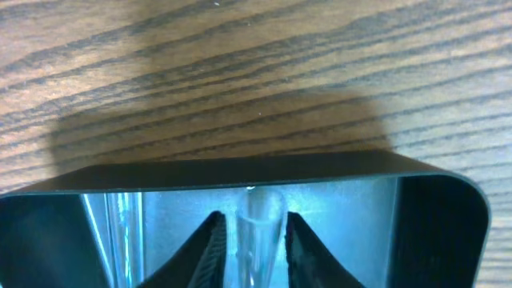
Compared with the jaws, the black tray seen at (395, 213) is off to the right.
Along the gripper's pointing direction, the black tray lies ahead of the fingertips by 3.0 centimetres.
